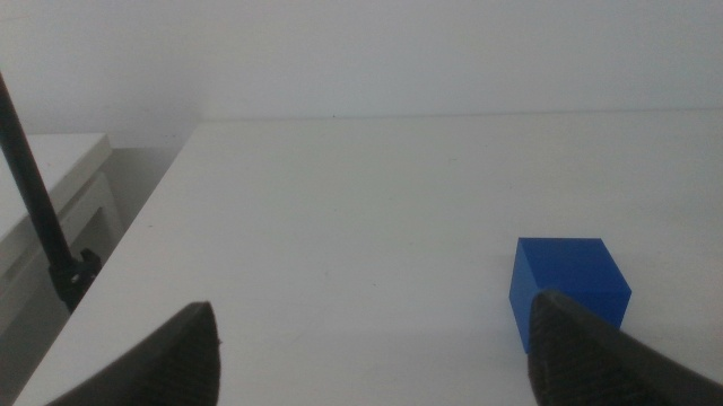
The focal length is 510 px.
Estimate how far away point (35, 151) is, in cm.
58.5
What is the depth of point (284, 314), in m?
0.352
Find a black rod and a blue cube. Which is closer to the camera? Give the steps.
Black rod: pixel (16, 148), depth ≈ 40.2 cm
Blue cube: pixel (568, 265), depth ≈ 29.9 cm
Depths: 29.9 < 40.2
Answer: blue cube
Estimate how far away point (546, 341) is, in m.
0.108
